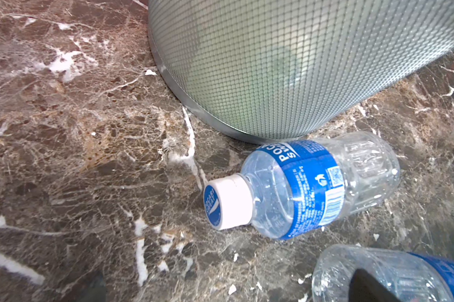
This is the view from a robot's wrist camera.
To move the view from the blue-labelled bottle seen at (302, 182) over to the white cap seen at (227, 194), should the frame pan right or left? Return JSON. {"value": "left"}
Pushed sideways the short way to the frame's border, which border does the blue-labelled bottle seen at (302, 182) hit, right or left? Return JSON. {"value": "right"}
